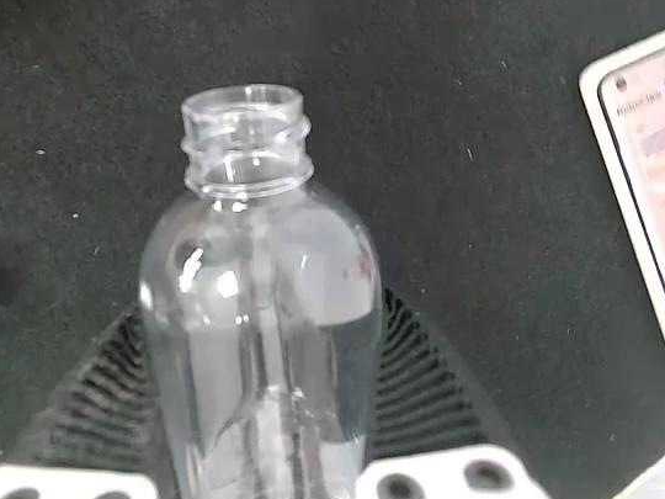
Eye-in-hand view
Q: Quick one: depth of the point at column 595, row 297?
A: ~22.3 cm.
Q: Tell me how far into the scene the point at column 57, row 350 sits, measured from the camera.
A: ~16.4 cm.
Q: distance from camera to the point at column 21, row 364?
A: ~16.2 cm.
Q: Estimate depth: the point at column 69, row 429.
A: ~8.7 cm.
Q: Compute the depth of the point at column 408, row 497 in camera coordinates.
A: ~8.0 cm.
